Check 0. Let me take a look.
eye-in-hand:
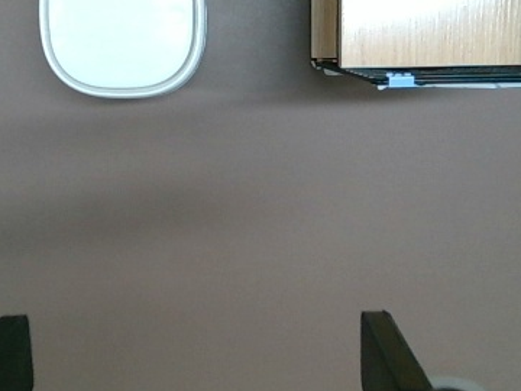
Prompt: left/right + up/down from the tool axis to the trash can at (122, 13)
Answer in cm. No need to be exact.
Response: Jog 8 cm to the left and 10 cm up.

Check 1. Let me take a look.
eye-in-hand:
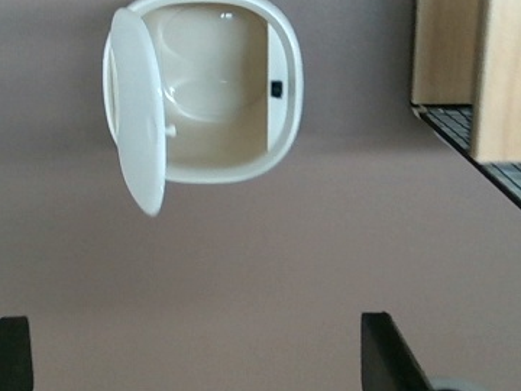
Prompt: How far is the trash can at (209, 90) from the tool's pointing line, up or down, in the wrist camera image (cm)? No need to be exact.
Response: Should be 3 cm up.

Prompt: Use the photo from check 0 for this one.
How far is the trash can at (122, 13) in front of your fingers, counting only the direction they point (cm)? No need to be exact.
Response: It's 30 cm.

